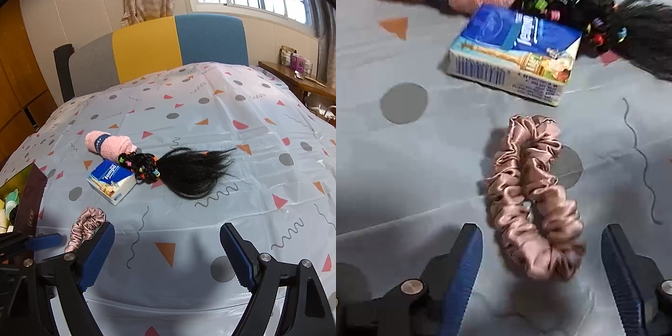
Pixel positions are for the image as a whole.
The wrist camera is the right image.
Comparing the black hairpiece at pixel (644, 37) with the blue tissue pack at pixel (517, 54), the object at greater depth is the black hairpiece.
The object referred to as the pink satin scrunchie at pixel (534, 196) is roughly eighty-two millimetres long.
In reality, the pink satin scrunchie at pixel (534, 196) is forty millimetres wide.
